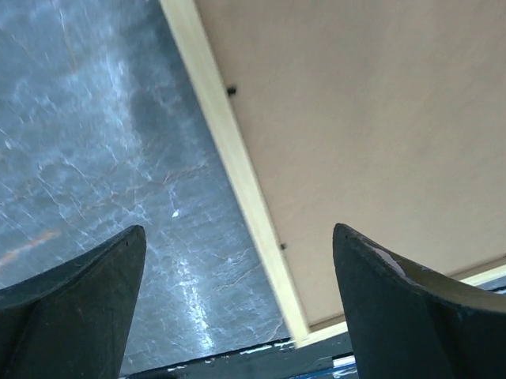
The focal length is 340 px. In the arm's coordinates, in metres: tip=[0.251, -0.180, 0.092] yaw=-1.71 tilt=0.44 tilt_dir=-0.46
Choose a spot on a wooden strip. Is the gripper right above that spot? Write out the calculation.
Wooden strip: at (191, 29)
Where the gripper would land: (220, 164)
Error right in the image ≈ -0.013 m
Error up in the image ≈ 0.079 m
Image right, in the arm's axes = (cos(yaw), sin(yaw)) = (cos(-1.71), sin(-1.71)) = (-0.139, -0.990)
Image up, in the arm's axes = (-sin(yaw), cos(yaw)) = (0.990, -0.139)
Move = error right × image right + error up × image up = -0.013 × (-0.139, -0.990) + 0.079 × (0.990, -0.139) = (0.080, 0.002) m
Goal = tip + move = (0.251, -0.180) + (0.080, 0.002) = (0.331, -0.178) m
Length of the move = √(0.080² + 0.002²) = 0.080 m
Lined up (within 0.02 m)? 0.080 ≥ 0.02, so no
